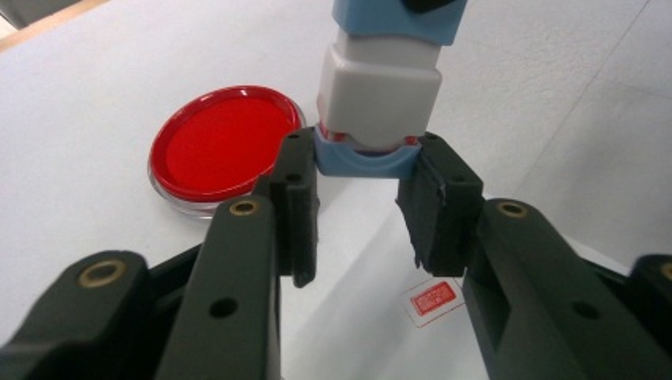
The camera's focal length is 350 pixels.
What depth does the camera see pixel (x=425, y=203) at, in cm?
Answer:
The camera is 8.8 cm from pixel (x=425, y=203).
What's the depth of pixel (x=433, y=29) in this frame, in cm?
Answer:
7.9 cm from the camera.
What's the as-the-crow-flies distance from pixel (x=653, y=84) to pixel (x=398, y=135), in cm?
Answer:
My estimate is 17.2 cm.
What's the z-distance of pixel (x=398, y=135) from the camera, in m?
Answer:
Close to 0.092 m.
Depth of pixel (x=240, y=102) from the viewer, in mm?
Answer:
Pixel (x=240, y=102) sits about 188 mm away.
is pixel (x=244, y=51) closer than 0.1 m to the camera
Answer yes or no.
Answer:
no
